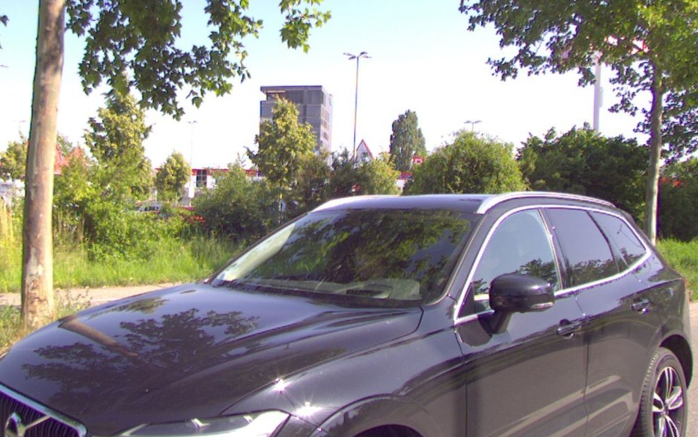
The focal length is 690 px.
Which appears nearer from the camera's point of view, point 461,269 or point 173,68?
point 461,269

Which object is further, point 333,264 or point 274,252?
point 333,264

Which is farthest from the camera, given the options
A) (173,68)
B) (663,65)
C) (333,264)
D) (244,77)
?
(663,65)

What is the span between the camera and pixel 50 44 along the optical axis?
5.62 meters

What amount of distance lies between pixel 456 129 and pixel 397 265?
1950 cm

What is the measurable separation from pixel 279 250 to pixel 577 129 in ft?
99.0

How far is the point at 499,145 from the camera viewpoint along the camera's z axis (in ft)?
77.0

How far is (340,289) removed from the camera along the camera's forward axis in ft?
15.6

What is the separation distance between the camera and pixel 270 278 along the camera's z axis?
399 cm

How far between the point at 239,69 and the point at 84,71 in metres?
2.97

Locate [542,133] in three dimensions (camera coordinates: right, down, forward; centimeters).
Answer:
(850, -371, 3305)

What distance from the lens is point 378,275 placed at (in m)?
4.53

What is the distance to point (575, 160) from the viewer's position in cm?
2993

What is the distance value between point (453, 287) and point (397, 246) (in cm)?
58

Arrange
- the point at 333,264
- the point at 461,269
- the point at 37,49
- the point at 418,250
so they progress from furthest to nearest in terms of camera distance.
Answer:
the point at 37,49 > the point at 333,264 > the point at 418,250 > the point at 461,269

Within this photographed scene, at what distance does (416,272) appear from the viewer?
4400mm

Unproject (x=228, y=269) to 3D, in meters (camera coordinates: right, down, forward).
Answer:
(-0.72, 0.29, 4.01)

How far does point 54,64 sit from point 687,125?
29113 millimetres

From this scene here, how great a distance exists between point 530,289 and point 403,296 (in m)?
0.87

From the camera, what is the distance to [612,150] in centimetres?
3169

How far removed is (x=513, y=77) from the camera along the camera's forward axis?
57.8 ft

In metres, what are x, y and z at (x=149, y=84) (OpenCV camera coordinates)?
(-2.68, -1.72, 8.90)
